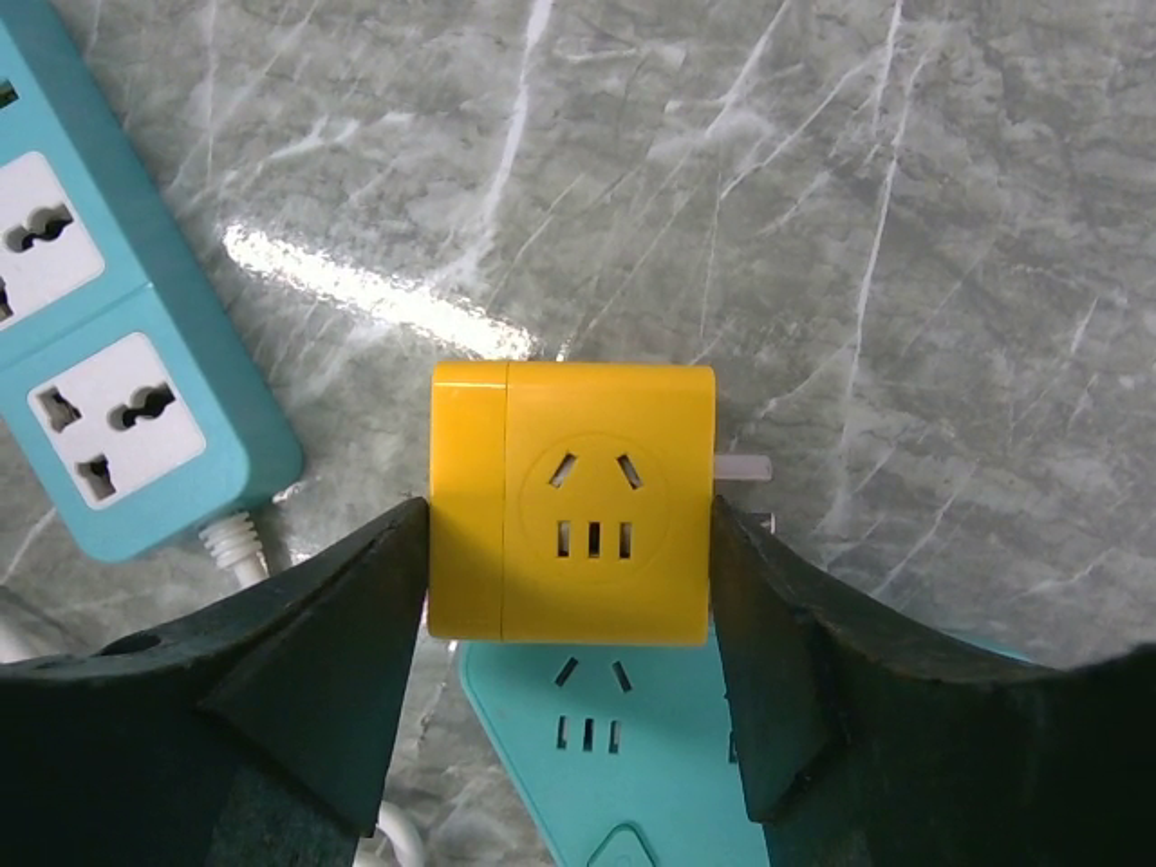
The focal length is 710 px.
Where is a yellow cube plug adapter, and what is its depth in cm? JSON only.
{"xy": [569, 504], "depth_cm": 14.5}
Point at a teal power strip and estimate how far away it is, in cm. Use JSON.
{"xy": [615, 725], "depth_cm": 17.5}
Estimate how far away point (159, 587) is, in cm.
20.4
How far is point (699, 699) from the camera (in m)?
0.174
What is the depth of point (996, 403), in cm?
20.5
